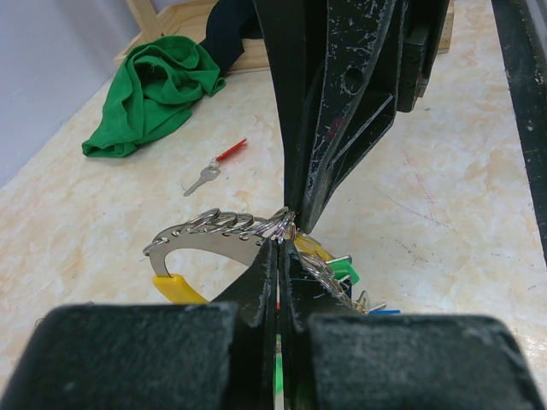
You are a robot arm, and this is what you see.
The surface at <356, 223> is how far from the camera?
31.5 cm or so.
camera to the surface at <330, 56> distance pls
Approximately 11.9 cm.
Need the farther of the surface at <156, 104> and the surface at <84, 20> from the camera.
I think the surface at <84, 20>.
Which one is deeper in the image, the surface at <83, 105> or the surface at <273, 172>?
The surface at <83, 105>.
